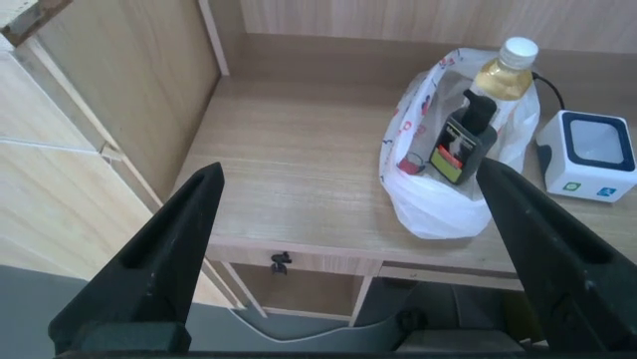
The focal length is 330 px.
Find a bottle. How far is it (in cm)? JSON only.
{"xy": [468, 136], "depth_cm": 40.2}
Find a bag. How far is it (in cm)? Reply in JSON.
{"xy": [441, 208], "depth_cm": 36.7}
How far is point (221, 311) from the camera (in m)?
1.025
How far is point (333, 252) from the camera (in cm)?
42.6
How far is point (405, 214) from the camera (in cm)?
39.8
